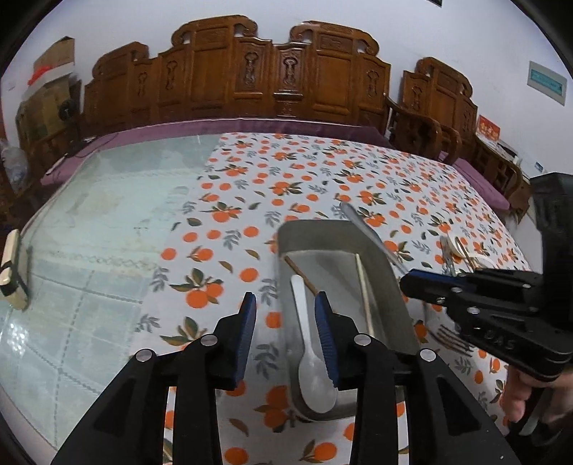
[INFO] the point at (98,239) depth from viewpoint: 281 mm.
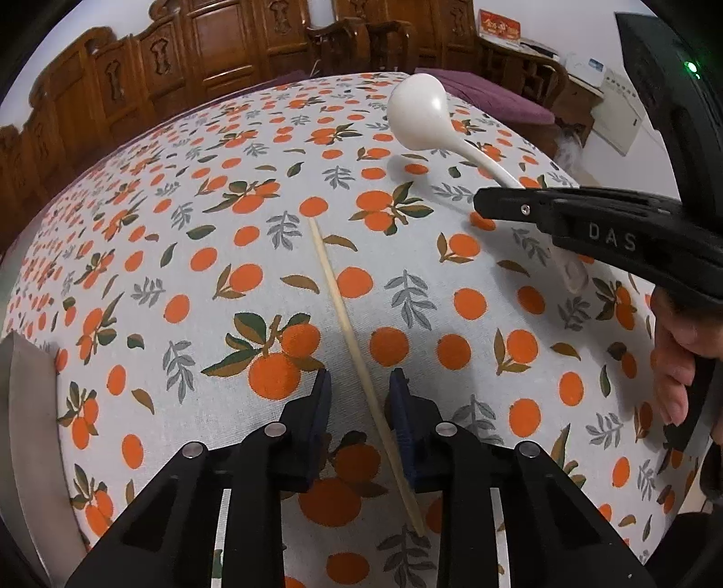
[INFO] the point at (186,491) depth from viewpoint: 48 mm.
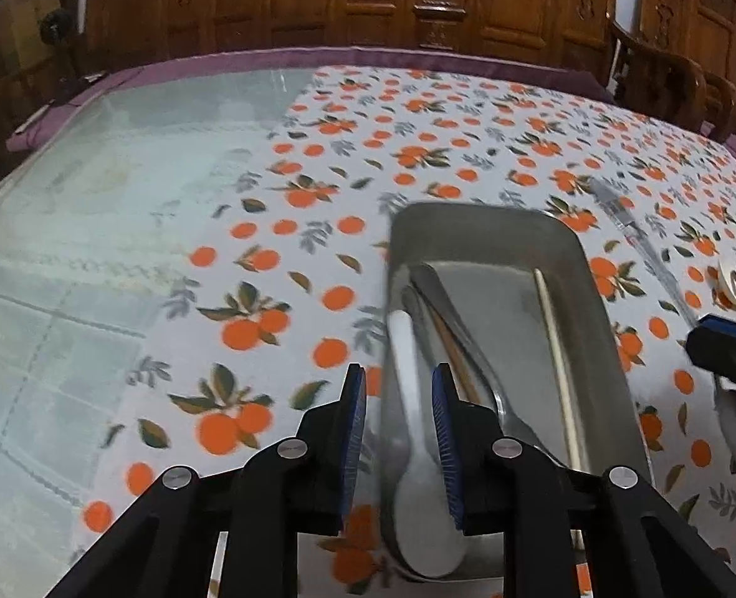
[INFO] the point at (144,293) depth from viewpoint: 267 mm.
